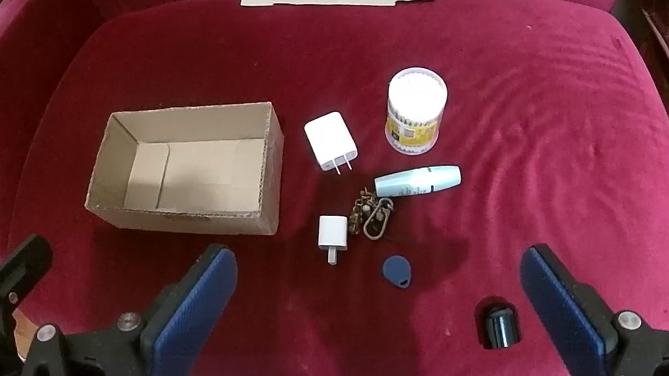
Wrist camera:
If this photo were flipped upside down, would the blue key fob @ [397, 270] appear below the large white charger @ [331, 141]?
no

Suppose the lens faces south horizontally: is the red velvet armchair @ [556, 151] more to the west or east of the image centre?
west

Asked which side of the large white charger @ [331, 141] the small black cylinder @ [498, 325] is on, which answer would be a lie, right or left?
left

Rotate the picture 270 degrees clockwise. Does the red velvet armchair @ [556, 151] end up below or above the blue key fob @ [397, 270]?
above

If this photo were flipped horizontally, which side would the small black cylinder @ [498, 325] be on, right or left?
left

